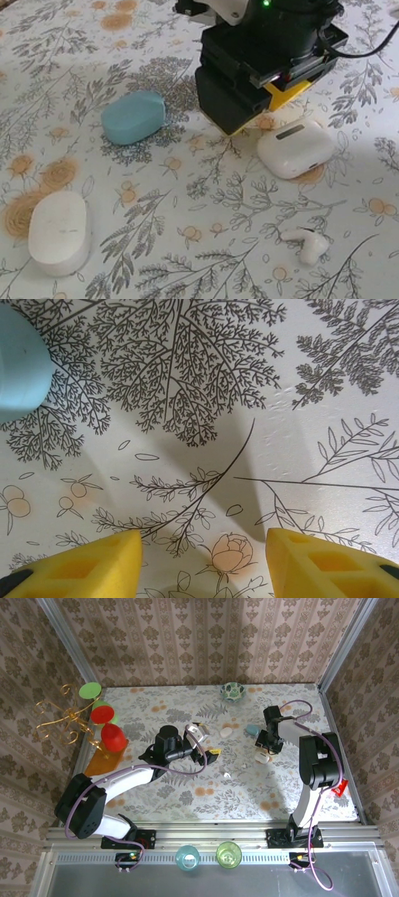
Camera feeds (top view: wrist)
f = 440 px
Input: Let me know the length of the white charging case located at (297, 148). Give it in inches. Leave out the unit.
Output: 2.5
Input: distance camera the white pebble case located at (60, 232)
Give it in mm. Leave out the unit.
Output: 299
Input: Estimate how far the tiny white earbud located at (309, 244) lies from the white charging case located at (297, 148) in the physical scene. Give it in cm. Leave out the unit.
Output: 8.1
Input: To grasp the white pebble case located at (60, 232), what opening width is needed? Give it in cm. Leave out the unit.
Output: 4.3
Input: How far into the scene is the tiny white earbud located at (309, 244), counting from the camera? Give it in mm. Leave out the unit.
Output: 294
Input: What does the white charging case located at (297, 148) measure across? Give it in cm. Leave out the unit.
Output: 4.4
